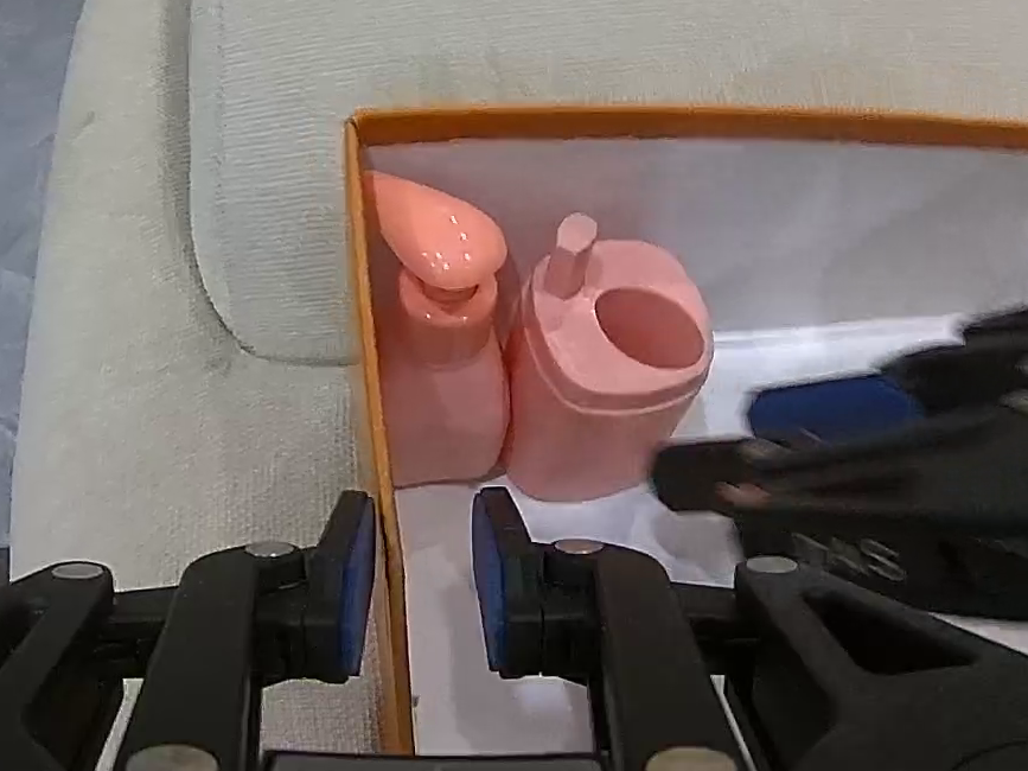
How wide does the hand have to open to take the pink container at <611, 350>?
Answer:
approx. 4.6 cm
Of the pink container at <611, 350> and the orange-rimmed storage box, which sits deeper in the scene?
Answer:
the orange-rimmed storage box
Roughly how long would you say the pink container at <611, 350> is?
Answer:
approx. 7.6 cm
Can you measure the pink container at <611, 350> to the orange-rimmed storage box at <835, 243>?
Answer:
approx. 10.5 cm
